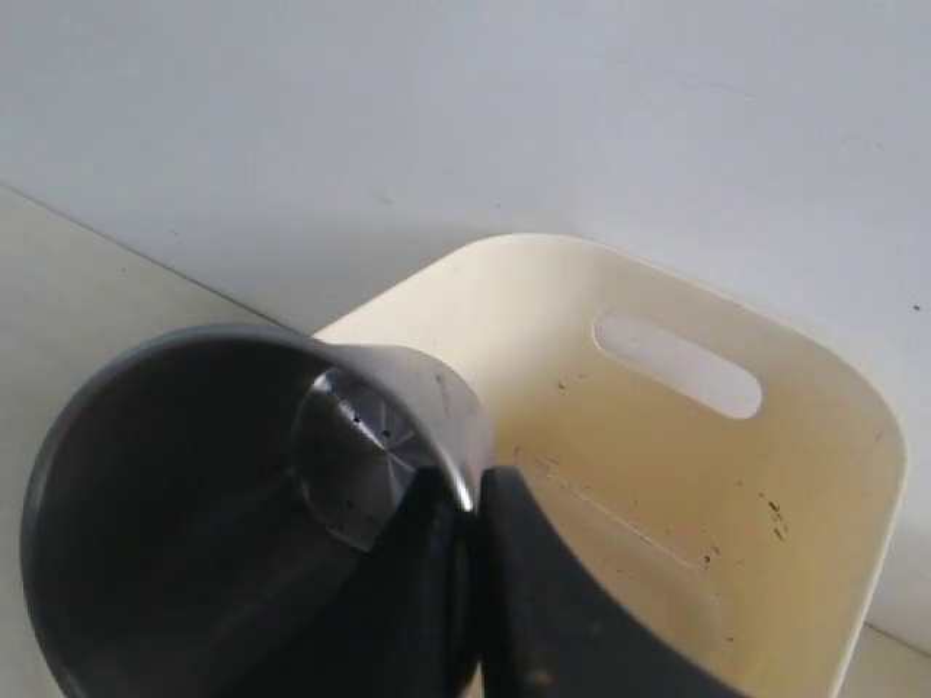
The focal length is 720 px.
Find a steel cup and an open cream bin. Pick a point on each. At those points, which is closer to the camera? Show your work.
Steel cup: pixel (218, 509), depth ≈ 15.1 cm
Open cream bin: pixel (757, 495), depth ≈ 30.7 cm
Depths: 15.1 < 30.7
Closer: steel cup
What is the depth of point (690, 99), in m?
0.259
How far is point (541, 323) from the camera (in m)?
0.332
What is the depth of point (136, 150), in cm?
46.8
